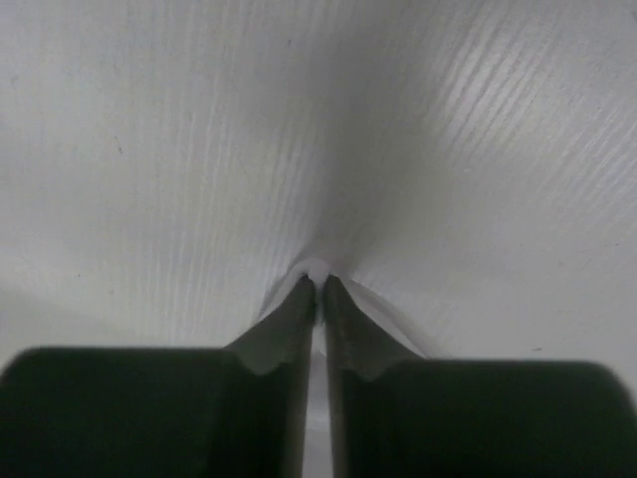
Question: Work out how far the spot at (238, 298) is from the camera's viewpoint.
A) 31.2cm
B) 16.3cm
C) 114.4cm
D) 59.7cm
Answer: B) 16.3cm

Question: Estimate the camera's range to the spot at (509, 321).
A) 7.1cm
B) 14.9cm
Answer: B) 14.9cm

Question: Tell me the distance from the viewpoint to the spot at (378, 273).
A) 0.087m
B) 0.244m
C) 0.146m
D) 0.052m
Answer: C) 0.146m

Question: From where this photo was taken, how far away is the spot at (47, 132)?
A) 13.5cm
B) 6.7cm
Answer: A) 13.5cm

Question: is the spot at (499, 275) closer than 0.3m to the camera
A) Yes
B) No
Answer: A) Yes

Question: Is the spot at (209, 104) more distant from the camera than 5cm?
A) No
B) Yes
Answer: B) Yes

